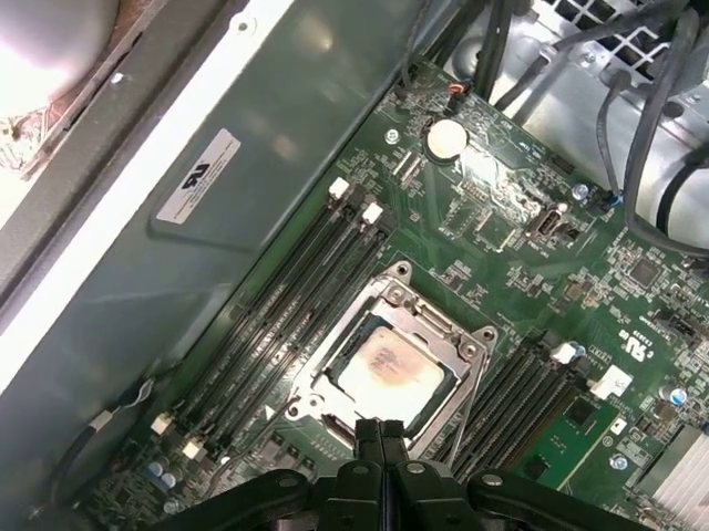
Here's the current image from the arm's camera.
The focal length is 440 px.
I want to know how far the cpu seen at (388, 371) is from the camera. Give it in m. Roughly 0.221 metres from the viewpoint.
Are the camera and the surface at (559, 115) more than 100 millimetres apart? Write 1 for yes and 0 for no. 1
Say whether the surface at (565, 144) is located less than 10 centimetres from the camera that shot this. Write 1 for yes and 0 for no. 0
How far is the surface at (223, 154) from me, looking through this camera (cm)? It's 12.4 centimetres away.
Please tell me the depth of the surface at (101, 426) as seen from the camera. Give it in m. 0.191 metres, roughly.
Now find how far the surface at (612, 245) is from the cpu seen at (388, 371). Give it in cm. ~13.2 centimetres
